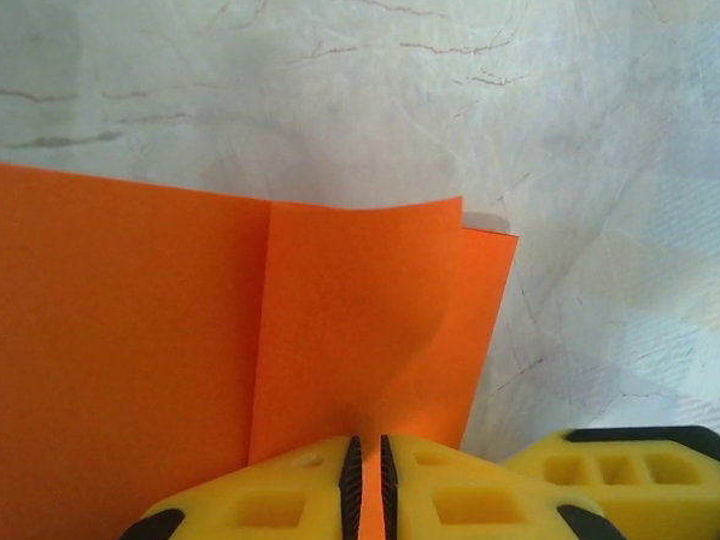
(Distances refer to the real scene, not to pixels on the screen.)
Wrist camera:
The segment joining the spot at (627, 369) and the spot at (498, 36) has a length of 15.9 centimeters.
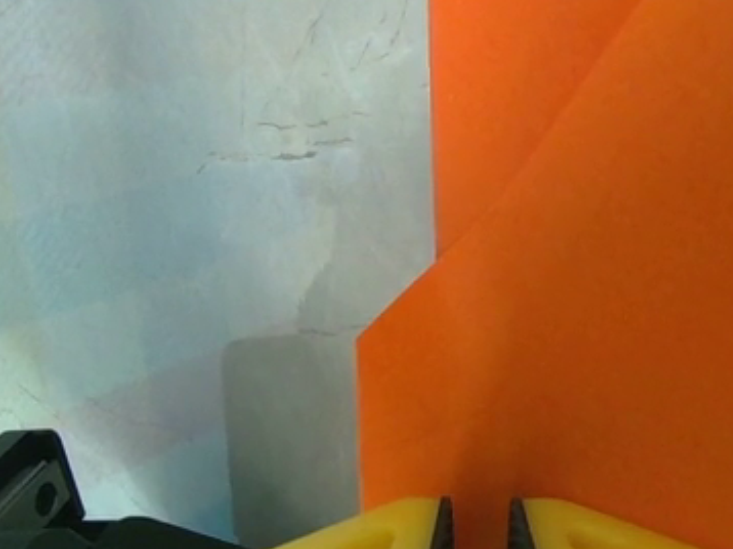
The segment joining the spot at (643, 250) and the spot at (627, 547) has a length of 2.8 centimeters.
